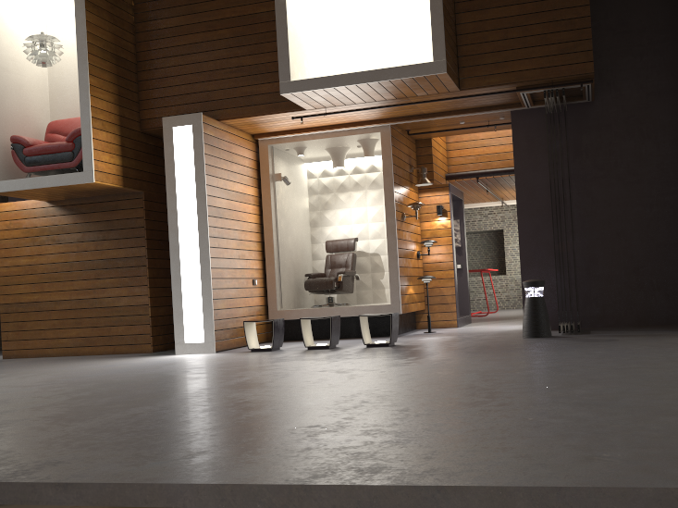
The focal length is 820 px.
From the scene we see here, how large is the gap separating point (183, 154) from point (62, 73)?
261 cm

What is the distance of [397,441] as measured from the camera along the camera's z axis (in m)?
3.63

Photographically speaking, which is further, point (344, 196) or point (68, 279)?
point (344, 196)

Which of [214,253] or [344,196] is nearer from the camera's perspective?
[214,253]

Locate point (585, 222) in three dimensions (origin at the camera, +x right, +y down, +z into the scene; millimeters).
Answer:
(3320, -422, 10945)

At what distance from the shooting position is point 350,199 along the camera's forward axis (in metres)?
13.6

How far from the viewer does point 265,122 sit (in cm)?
1132

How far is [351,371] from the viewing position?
274 inches

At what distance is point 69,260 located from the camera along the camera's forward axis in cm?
1171

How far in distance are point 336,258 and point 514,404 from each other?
8.71 m

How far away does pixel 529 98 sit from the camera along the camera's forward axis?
10.4m

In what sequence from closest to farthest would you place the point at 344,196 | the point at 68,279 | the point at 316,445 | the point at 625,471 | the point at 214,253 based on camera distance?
the point at 625,471
the point at 316,445
the point at 214,253
the point at 68,279
the point at 344,196

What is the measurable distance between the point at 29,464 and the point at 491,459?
6.66 feet

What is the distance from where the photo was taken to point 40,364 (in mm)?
10430

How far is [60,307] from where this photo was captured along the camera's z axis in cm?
1173

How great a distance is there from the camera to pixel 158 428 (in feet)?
14.6

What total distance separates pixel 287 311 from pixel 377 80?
4.04m

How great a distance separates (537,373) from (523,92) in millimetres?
5081

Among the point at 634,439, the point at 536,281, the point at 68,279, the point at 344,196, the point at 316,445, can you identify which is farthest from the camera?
the point at 344,196

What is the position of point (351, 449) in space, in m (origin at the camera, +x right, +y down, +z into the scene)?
(0.05, 0.85, 3.52)

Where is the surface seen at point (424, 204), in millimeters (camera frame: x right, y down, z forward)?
(1253, -719, 12047)

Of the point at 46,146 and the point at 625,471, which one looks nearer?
the point at 625,471

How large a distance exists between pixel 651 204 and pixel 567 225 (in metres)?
1.25
